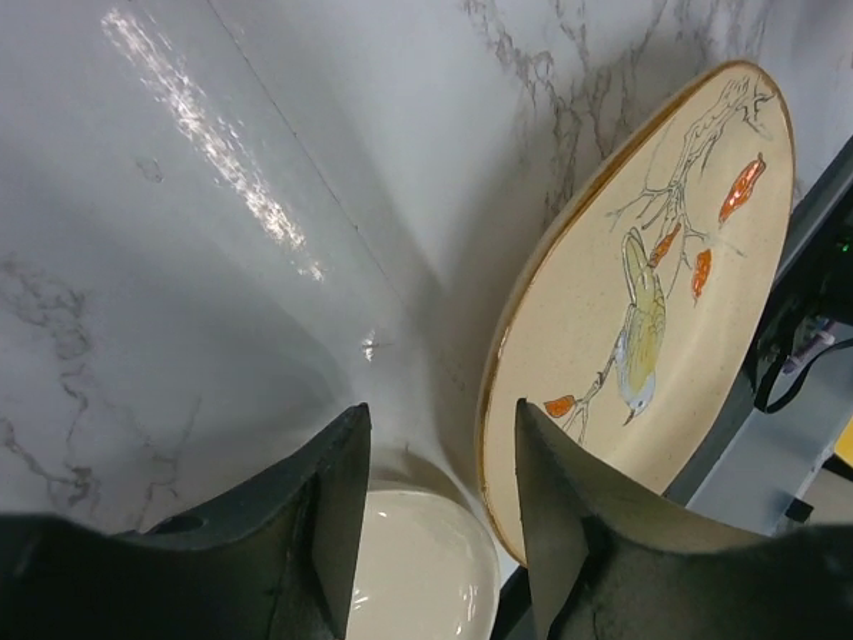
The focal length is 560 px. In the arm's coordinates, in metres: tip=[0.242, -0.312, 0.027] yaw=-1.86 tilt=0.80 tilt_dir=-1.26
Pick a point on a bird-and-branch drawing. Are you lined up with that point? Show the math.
Bird-and-branch drawing: at (659, 206)
Where the gripper would land if it went straight down: (390, 383)
Offset right in the image ≈ 0.117 m
Offset up in the image ≈ 0.036 m
Image right, in the arm's axes = (cos(yaw), sin(yaw)) = (cos(-1.86), sin(-1.86)) = (-0.285, -0.958)
Image up, in the arm's axes = (-sin(yaw), cos(yaw)) = (0.958, -0.285)
Move = offset right × image right + offset up × image up = 0.117 × (-0.285, -0.958) + 0.036 × (0.958, -0.285) = (0.001, -0.122) m
New position = tip + move = (0.242, -0.312) + (0.001, -0.122) = (0.243, -0.434) m
Distance to move = √(0.001² + (-0.122)²) = 0.122 m
Lined up (within 0.02 m)? 0.122 ≥ 0.02, so no
